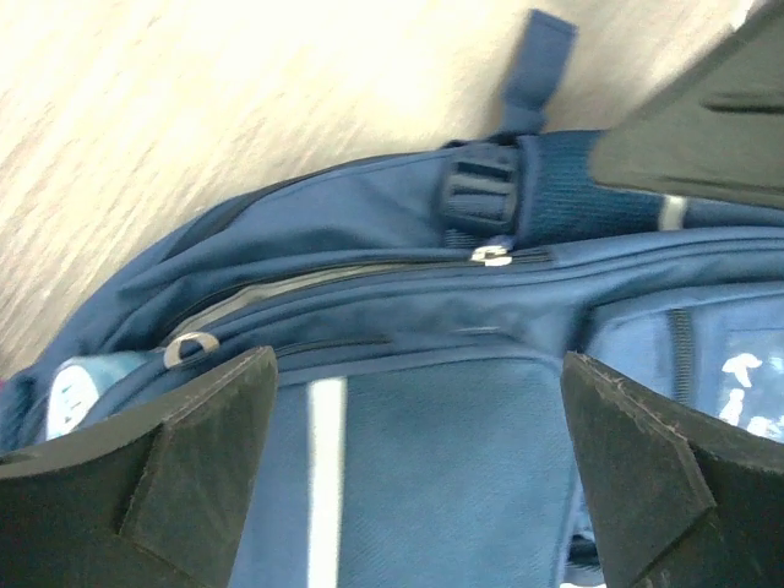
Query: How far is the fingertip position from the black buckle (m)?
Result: 0.109 m.
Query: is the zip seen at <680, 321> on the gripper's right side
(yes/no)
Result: Yes.
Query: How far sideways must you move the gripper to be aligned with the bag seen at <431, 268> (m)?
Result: Right 0.006 m.
